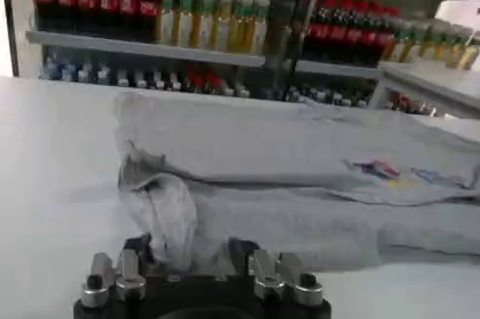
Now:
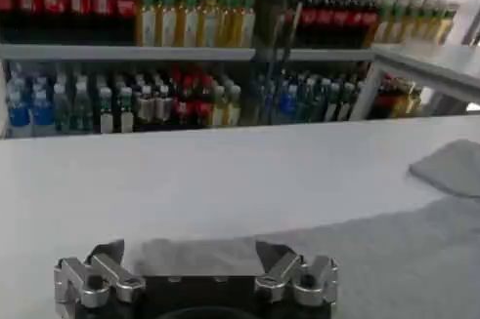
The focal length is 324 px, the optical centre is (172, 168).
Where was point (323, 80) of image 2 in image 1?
[334, 95]
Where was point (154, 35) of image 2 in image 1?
[171, 35]
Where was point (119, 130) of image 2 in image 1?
hidden
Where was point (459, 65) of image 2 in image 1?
[458, 85]
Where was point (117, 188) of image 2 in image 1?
[68, 109]
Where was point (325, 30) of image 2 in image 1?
[338, 47]
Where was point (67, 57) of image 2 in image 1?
[94, 47]
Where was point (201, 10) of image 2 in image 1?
[217, 16]
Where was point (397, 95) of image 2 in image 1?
hidden
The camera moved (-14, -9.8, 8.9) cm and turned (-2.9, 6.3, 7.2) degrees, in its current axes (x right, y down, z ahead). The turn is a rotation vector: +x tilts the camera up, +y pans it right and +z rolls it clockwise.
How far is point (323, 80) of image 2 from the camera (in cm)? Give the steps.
Same point in image 1: (334, 95)
Lens distortion: small
With the camera's turn undone = (334, 95) rotated by (2.9, -6.3, -7.2) degrees = (283, 64)
Disparity in x = 283 - 323 = -40 px
Pixels from centre = 283 - 172 = 111 px
Depth = (focal length × move right - pixels from centre × move ahead) / disparity = (324 × (-14) - 111 × 8.9) / (-40) = (-4536 - 987.9) / (-40) = -5523.9 / (-40) = 138.1 cm
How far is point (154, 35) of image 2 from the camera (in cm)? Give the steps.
Same point in image 1: (171, 35)
Lens distortion: small
With the camera's turn undone = (171, 35) rotated by (2.9, -6.3, -7.2) degrees = (117, 18)
Disparity in x = 117 - 154 = -37 px
Pixels from centre = 117 - 172 = -55 px
Depth = (focal length × move right - pixels from centre × move ahead) / disparity = (324 × (-14) - (-55) × 8.9) / (-37) = (-4536 - (-489.5)) / (-37) = -4046.5 / (-37) = 109.4 cm
